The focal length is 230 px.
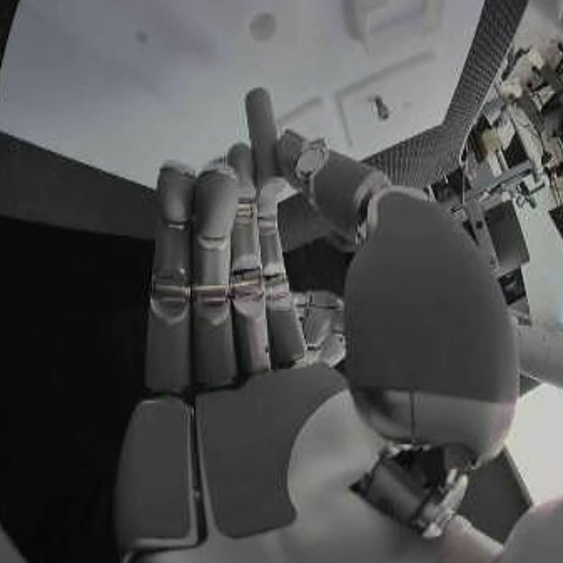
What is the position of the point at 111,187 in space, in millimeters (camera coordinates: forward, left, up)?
(209, 201, 76)

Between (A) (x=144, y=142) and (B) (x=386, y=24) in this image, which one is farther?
(A) (x=144, y=142)

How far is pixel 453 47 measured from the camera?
0.126m

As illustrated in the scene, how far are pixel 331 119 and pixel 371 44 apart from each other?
8.8 cm

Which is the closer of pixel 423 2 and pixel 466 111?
pixel 423 2

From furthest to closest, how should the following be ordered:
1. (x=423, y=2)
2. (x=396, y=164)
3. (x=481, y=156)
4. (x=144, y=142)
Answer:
(x=481, y=156) > (x=396, y=164) > (x=144, y=142) > (x=423, y=2)

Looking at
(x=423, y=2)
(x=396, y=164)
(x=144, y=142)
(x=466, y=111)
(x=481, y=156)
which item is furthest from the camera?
(x=481, y=156)

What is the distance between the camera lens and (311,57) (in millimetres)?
138

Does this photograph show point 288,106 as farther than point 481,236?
No

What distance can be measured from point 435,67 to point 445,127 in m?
0.177

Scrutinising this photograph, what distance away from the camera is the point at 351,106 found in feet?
0.648

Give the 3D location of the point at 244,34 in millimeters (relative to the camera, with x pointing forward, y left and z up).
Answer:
(110, 29, 129)

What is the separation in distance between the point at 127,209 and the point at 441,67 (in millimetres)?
417

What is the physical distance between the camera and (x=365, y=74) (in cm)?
16.1

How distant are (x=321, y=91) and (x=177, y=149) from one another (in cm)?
14.9

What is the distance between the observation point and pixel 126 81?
110mm

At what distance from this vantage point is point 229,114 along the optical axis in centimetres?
17.6

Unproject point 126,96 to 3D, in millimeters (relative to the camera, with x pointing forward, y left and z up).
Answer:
(120, 121, 102)

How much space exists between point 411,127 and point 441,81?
0.291ft

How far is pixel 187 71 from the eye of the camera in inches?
4.82

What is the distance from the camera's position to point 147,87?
0.122m

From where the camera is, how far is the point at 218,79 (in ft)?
0.452

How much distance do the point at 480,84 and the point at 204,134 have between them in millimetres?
374
